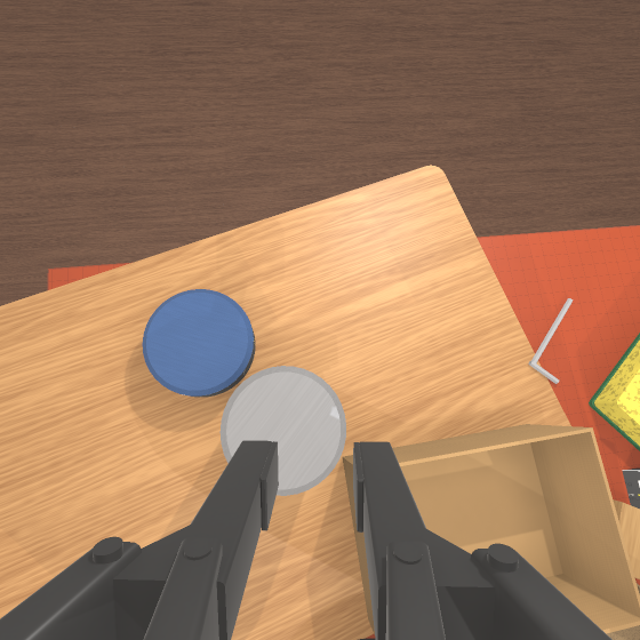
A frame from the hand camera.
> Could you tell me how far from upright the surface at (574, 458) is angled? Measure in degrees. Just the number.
0
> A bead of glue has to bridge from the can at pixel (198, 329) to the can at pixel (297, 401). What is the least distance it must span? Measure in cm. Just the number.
1.3
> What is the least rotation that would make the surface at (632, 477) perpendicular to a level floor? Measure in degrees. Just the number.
45
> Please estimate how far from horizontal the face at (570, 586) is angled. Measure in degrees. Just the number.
90
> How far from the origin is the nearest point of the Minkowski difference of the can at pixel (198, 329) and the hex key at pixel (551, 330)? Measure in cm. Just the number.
24.7
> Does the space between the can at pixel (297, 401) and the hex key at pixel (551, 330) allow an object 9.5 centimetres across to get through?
Yes
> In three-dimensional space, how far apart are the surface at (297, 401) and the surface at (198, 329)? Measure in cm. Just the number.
12.0
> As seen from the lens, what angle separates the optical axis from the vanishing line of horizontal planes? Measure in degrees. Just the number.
76
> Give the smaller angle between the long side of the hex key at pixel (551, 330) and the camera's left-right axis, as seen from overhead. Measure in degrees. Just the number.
54
